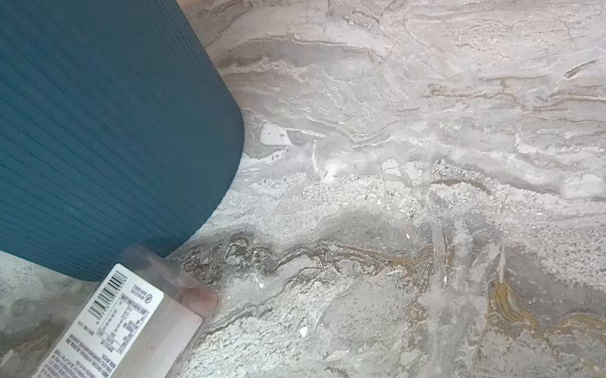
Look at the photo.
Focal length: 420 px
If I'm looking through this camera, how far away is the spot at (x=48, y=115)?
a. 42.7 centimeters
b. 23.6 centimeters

b

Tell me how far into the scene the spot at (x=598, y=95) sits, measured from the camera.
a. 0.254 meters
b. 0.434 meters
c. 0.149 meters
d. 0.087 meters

a

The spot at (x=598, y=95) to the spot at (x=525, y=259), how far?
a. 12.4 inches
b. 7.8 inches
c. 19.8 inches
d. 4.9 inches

d

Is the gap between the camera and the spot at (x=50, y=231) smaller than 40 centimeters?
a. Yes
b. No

a

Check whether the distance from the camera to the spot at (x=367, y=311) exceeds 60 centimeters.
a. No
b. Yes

a

